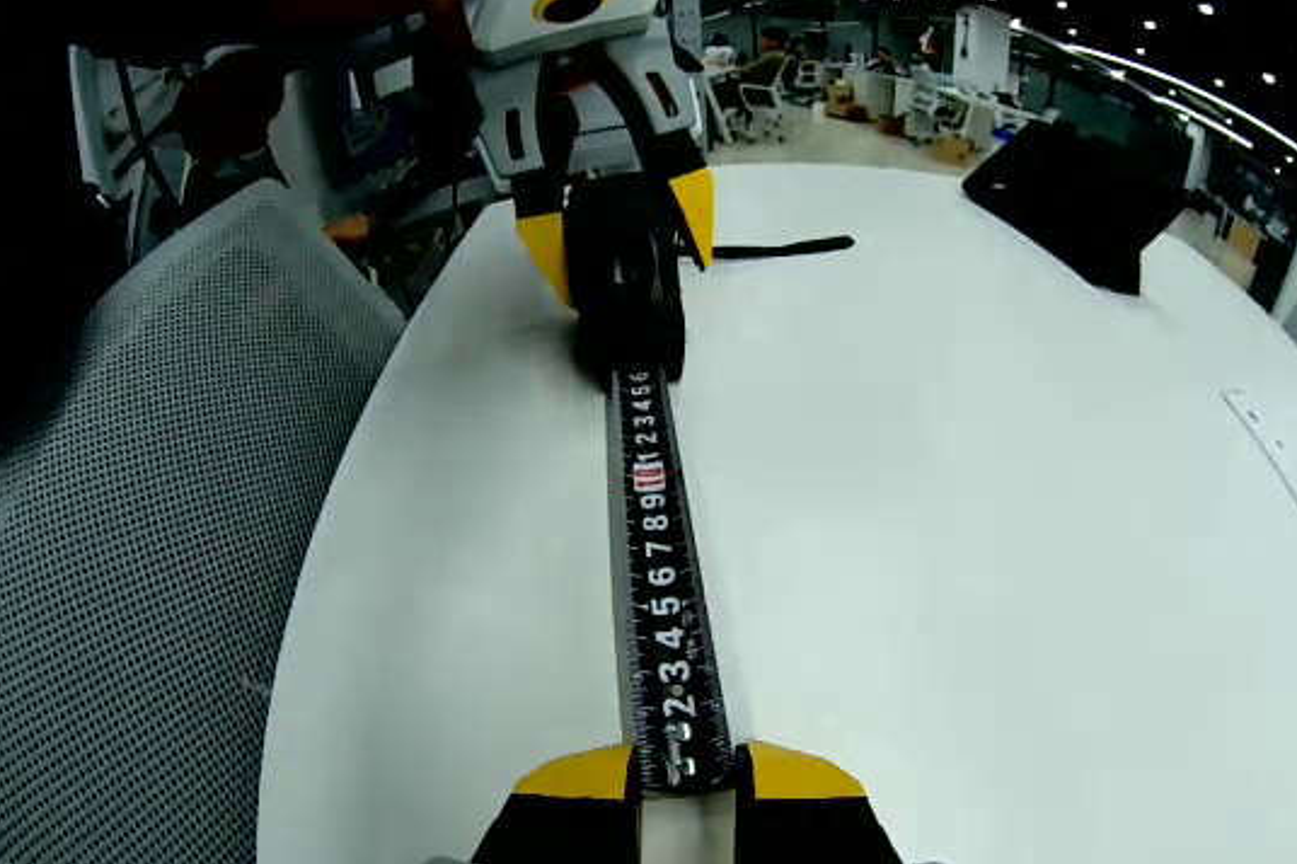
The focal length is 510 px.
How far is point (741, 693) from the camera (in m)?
0.139
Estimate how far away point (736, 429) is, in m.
0.208
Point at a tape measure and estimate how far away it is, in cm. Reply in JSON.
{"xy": [681, 736], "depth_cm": 11.5}
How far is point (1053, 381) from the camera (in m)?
0.221
